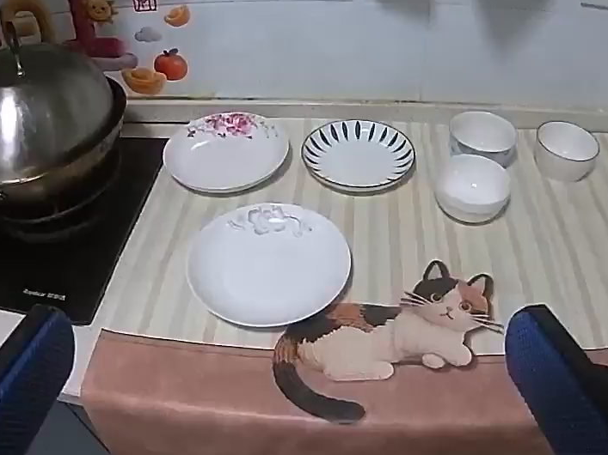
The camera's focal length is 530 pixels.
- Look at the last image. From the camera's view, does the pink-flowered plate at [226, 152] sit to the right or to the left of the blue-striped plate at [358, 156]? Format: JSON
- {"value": "left"}
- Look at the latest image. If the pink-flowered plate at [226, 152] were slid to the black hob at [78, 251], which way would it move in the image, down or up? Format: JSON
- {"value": "down"}
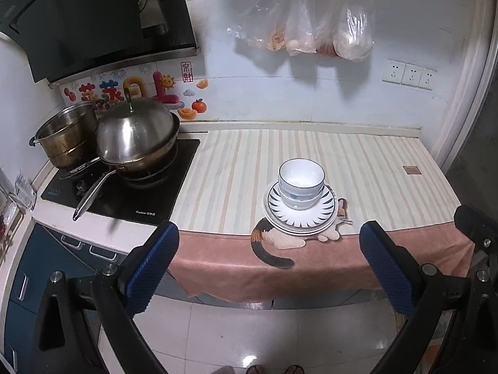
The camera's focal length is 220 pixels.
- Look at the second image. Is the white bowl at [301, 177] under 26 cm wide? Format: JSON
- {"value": true}
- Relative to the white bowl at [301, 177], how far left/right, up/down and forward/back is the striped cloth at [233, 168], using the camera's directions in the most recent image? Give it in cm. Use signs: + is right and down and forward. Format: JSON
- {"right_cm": -19.8, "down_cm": -1.3, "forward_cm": 15.7}
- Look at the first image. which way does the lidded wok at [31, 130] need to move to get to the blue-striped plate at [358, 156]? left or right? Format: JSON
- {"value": "right"}
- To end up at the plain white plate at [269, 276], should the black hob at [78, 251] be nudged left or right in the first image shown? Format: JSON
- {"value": "right"}
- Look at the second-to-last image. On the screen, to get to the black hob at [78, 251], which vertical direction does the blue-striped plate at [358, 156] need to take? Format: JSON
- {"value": "down"}
